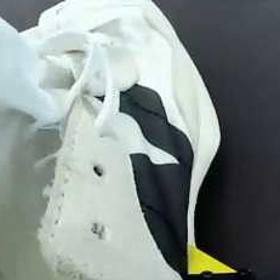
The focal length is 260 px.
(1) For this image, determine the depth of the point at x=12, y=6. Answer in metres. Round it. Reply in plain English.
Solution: The point at x=12, y=6 has a depth from the camera of 0.30 m.
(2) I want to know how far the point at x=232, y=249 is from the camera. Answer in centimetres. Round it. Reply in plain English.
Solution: Relative to the camera, the point at x=232, y=249 sits at a depth of 16 cm.
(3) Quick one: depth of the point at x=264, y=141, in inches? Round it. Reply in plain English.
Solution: The point at x=264, y=141 lies at roughly 7 in from the camera.
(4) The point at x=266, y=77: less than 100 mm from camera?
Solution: no
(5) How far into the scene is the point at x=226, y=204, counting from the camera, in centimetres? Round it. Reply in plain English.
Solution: The point at x=226, y=204 has a depth from the camera of 17 cm.
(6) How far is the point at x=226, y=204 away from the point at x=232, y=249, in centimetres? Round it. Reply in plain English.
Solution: Measured in 3D, the distance from the point at x=226, y=204 to the point at x=232, y=249 is 3 cm.
